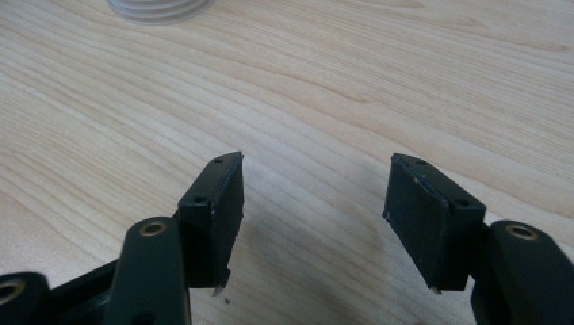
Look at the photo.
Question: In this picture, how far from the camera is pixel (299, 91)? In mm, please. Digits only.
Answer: 149

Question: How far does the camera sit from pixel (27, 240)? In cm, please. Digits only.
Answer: 11.0

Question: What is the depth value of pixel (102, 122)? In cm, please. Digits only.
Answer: 13.8

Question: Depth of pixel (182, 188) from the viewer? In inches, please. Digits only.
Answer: 4.8

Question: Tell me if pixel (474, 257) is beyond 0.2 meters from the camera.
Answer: nope

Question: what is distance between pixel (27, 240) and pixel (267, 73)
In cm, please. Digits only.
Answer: 12.4

